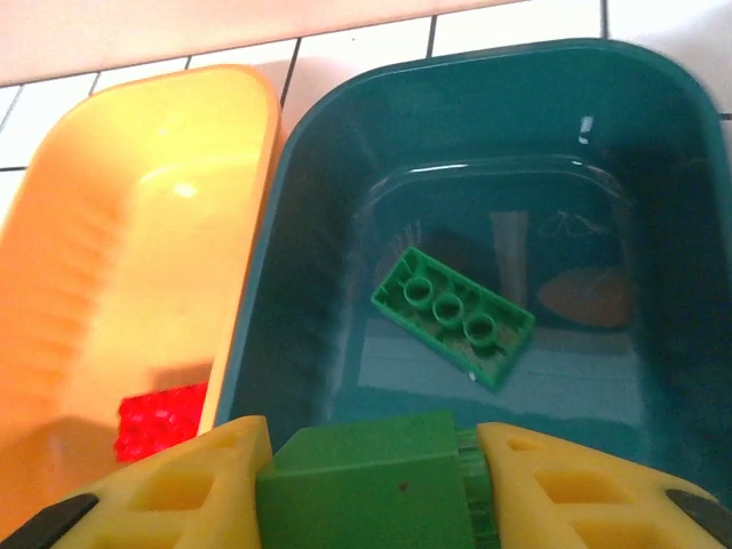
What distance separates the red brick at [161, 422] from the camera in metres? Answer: 0.215
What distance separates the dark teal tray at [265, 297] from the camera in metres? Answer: 0.183
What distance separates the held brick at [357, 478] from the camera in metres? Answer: 0.071
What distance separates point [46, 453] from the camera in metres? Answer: 0.250
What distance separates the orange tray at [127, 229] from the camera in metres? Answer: 0.303
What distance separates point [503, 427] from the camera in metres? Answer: 0.083
